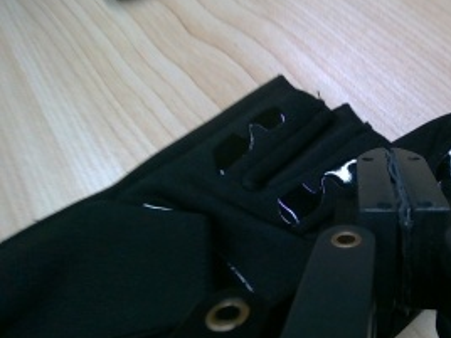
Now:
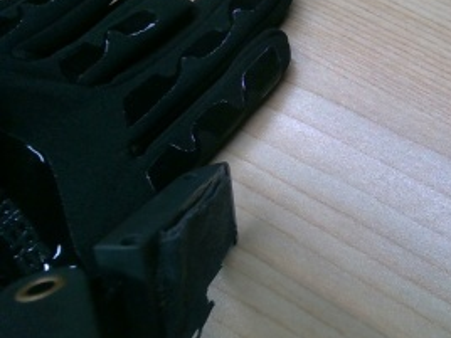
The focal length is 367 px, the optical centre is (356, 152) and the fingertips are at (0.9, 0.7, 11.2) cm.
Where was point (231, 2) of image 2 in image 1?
[438, 167]
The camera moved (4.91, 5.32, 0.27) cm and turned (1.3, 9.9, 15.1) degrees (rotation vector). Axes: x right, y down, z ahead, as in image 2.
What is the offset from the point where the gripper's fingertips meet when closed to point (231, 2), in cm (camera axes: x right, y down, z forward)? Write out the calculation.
In image 1: (438, 167)
Lens distortion: small
Corrected for the turn = (438, 167) rotated by (-1.3, -9.9, -15.1) degrees = (376, 162)
Parallax in y = 162 - 2 = 160 px
Pixels from centre = 162 - 152 = 10 px
Depth = (focal length * move down - pixels from centre * move ahead) / parallax = (367 * 5.32 - 10 * 0.27) / 160 = (1952.44 - 2.7) / 160 = 1949.74 / 160 = 12.2 cm
Right of the camera = (x - centre x) * depth / focal length = (231 - 356) * 12.2 / 367 = -4.2 cm
Down from the camera = (y - centre y) * depth / focal length = (2 - 152) * 12.2 / 367 = -5.0 cm
Offset = (right, down, depth) - fingertips = (-4.2, -5.0, 12.2) - (0.9, 0.7, 11.2) = (-5.1, -5.7, 1.0) cm
Between the fingers? no
